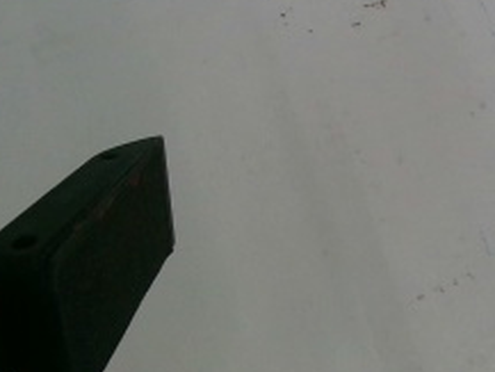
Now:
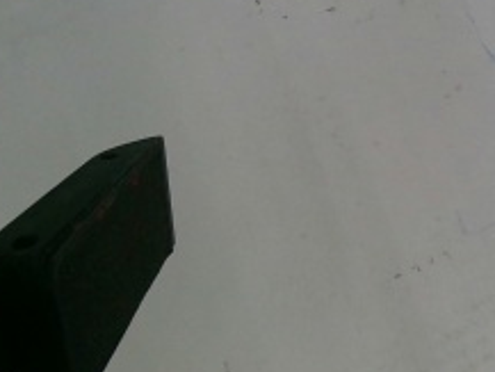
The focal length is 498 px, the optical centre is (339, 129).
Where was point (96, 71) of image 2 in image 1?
[118, 81]
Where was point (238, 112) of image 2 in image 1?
[260, 126]
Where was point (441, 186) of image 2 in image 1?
[465, 204]
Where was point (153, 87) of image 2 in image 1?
[176, 98]
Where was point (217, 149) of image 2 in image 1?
[239, 162]
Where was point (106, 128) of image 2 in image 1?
[125, 139]
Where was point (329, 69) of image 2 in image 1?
[353, 84]
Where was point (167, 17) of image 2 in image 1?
[192, 28]
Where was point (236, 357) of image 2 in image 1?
out of view
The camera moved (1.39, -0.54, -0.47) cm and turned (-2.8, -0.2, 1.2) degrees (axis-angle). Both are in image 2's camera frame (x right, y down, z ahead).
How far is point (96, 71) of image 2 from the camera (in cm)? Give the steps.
Same point in image 1: (118, 81)
Lens distortion: small
Corrected for the turn = (118, 81) rotated by (2.8, 0.2, -1.2) degrees = (118, 61)
Shift in x = 118 - 96 = 22 px
Pixels from centre = 118 - 339 = -221 px
Depth = (focal length * move right - pixels from centre * move ahead) / shift = (498 * 1.39 - (-221) * (-0.47)) / 22 = (692.22 - 103.87) / 22 = 588.35 / 22 = 26.7 cm
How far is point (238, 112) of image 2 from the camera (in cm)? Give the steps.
Same point in image 1: (260, 126)
Lens distortion: small
Corrected for the turn = (260, 126) rotated by (2.8, 0.2, -1.2) degrees = (261, 103)
Shift in x = 261 - 238 = 23 px
Pixels from centre = 261 - 339 = -78 px
Depth = (focal length * move right - pixels from centre * move ahead) / shift = (498 * 1.39 - (-78) * (-0.47)) / 23 = (692.22 - 36.66) / 23 = 655.56 / 23 = 28.5 cm
